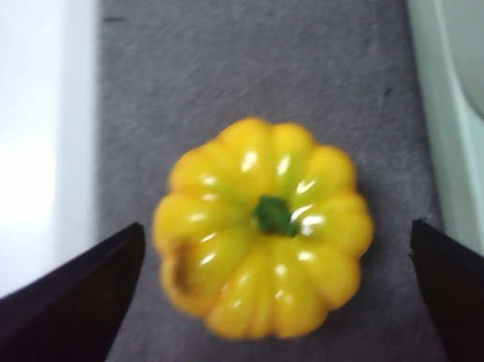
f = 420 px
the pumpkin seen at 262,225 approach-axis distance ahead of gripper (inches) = 0.7
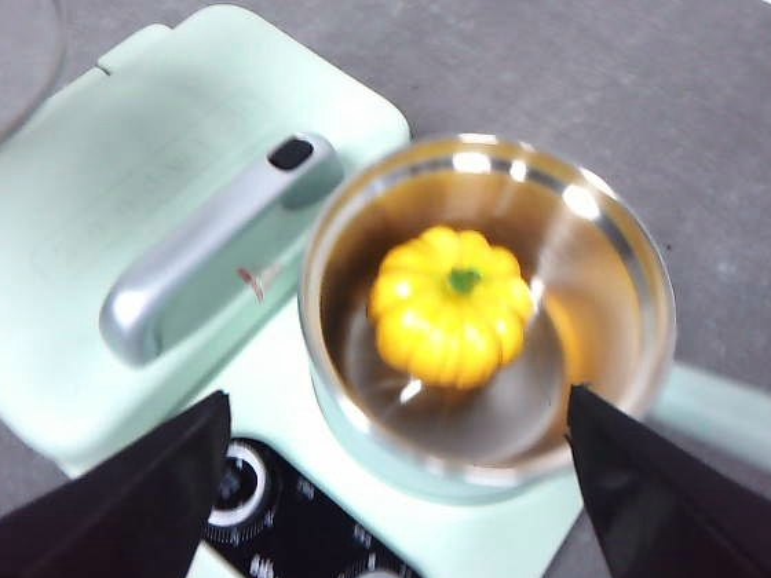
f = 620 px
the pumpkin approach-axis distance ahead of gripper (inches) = 6.3
